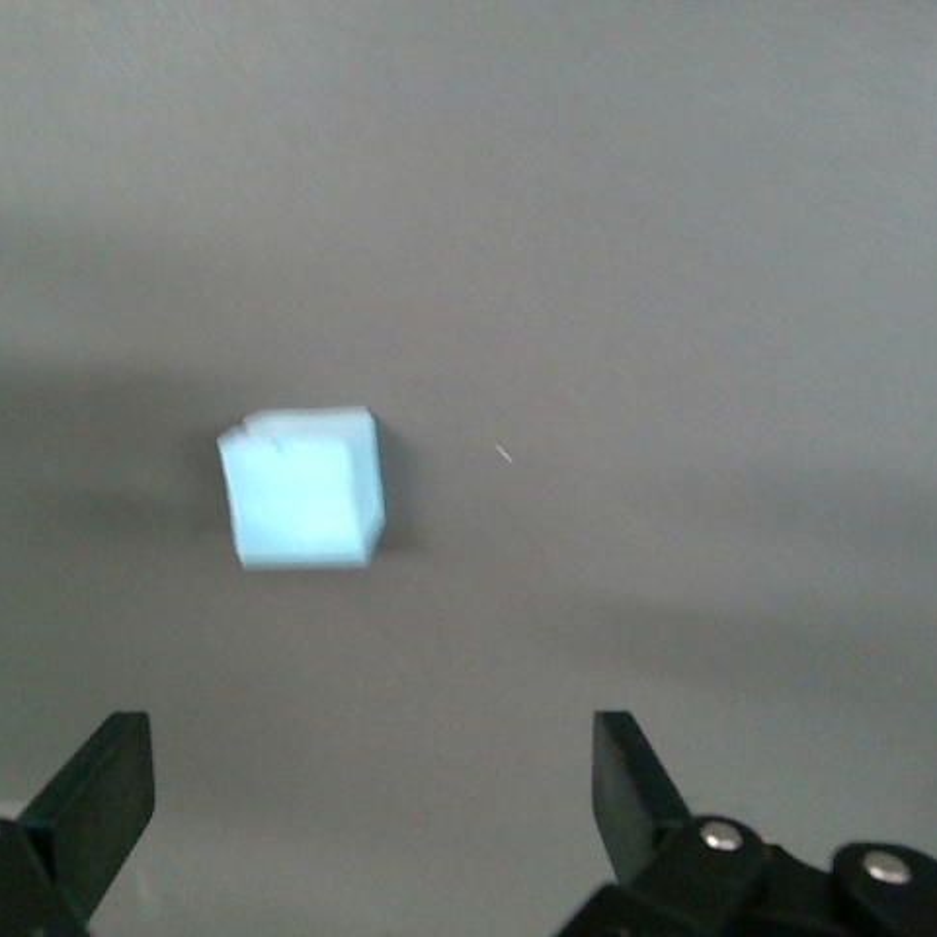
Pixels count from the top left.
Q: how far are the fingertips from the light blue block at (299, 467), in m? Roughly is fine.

0.20 m.

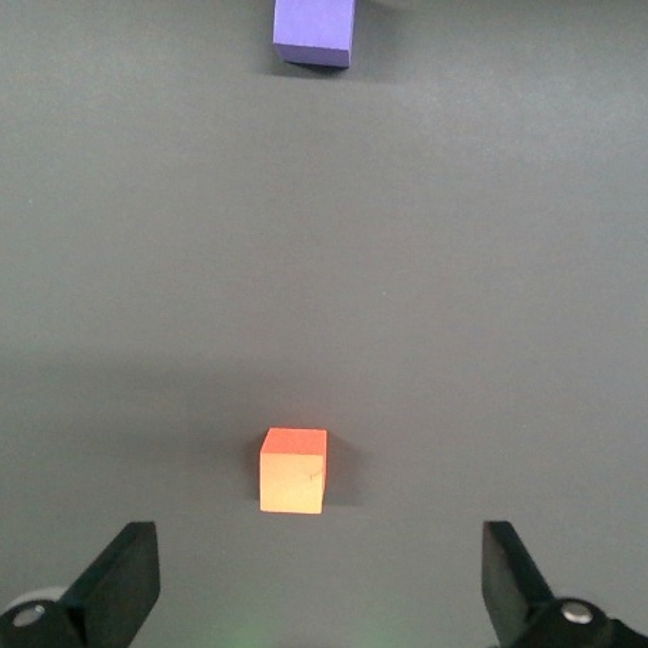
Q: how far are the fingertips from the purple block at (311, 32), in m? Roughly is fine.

0.41 m.

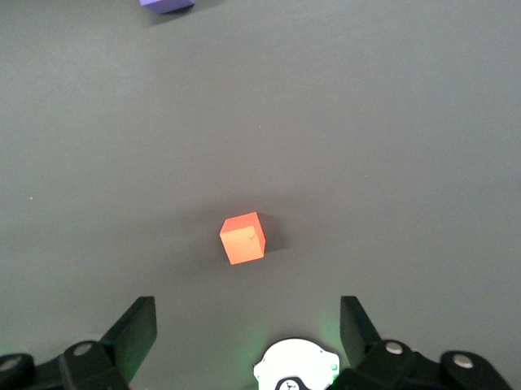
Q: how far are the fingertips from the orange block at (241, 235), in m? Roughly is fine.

0.37 m.

